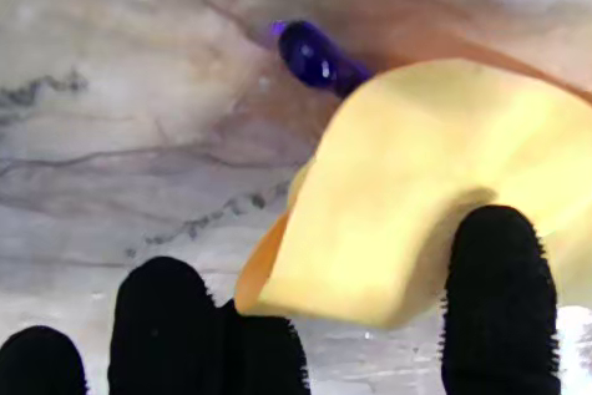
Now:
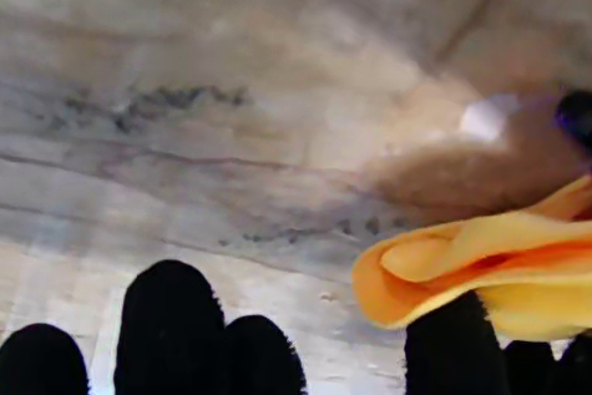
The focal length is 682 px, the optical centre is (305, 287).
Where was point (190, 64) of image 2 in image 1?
[16, 56]
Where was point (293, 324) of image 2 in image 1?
hidden
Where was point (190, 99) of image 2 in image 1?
[31, 94]
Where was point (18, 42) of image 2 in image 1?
out of view
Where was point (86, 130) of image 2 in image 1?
out of view
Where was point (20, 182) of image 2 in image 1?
out of view
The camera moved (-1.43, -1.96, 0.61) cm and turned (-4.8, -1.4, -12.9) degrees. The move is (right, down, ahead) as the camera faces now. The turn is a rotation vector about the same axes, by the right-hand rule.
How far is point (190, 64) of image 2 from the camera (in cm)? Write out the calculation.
Match in image 1: (16, 56)
Lens distortion: small
Corrected for the turn = (16, 56) rotated by (4.8, 1.4, 12.9) degrees = (92, -66)
Parallax in y = -66 - 64 = -130 px
Pixels from centre = -66 - 287 = -353 px
Depth = (focal length * move down - pixels from centre * move ahead) / parallax = (682 * (-1.96) - (-353) * 0.61) / (-130) = (-1336.72 - (-215.33)) / (-130) = -1121.39 / (-130) = 8.6 cm
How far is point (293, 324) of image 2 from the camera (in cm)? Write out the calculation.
Match in image 1: hidden, so can't triangulate
Estimated depth ~ 22.5 cm
